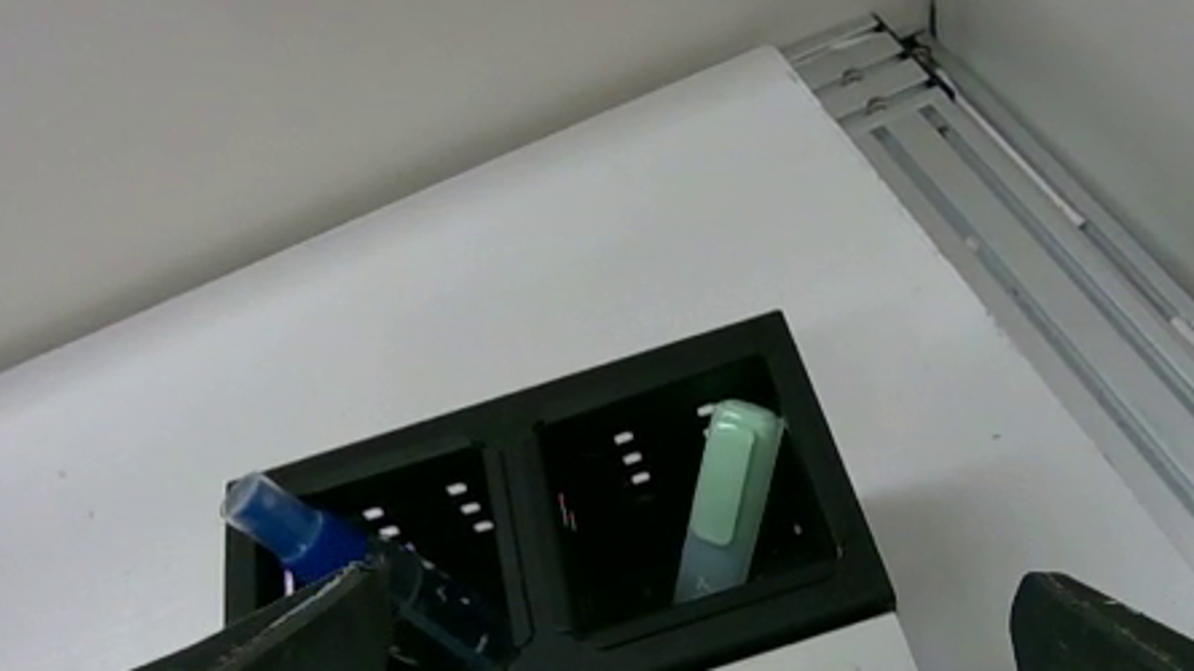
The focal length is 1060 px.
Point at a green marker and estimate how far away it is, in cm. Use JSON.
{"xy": [728, 492], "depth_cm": 33.0}
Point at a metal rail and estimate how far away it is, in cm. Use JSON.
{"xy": [1187, 344], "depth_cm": 47.5}
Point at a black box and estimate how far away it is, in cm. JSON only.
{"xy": [650, 642], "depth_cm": 28.1}
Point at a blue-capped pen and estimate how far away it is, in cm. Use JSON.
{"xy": [320, 543], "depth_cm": 32.0}
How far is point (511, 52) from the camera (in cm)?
55.2
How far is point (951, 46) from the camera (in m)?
0.632
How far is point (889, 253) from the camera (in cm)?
50.7
